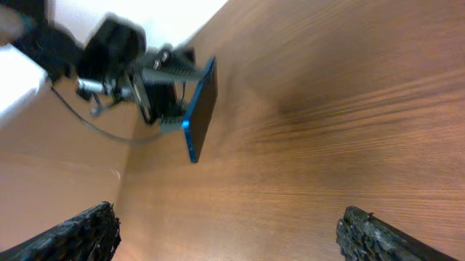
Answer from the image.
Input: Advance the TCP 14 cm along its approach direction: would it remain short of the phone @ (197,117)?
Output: yes
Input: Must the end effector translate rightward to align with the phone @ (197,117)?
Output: no
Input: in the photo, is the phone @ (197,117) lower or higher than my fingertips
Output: higher
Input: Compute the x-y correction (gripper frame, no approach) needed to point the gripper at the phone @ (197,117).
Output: left 3.9 cm, down 3.1 cm
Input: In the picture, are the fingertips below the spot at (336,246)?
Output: no
